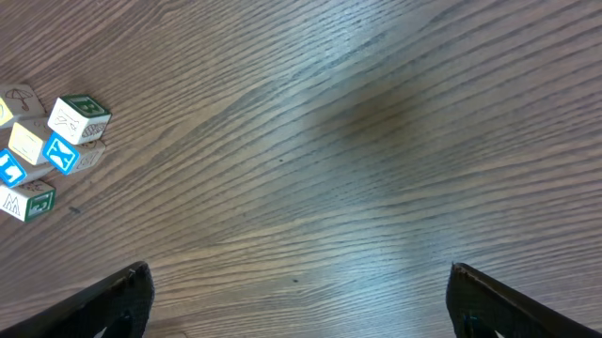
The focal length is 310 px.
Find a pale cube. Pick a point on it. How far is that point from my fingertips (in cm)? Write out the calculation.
Where the fingertips would meet: at (297, 279), depth ≈ 9.5 cm
Pale cube: at (30, 135), depth ≈ 26.7 cm
Ahead = object depth − fingertip depth = 26.7 − 9.5 = 17.2 cm
Right of the fingertips ≈ -23.6 cm
Down from the fingertips ≈ -6.3 cm
Total distance = √(ahead² + right² + down²) = √(17.2² + (-23.6)² + (-6.3)²) = 29.9 cm
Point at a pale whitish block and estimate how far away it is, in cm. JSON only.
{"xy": [22, 107], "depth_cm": 27.3}
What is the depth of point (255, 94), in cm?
24.7
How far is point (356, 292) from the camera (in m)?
0.287
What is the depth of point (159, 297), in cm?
33.9
